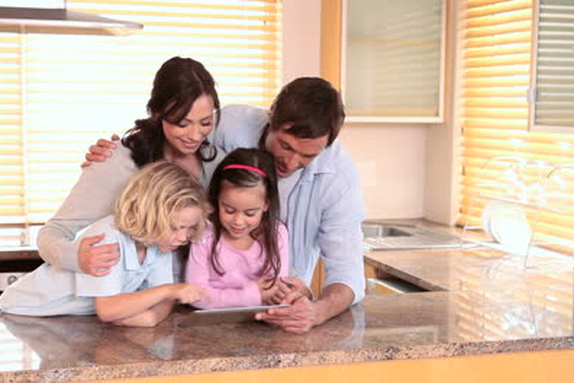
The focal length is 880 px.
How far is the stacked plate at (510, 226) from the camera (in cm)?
343.0
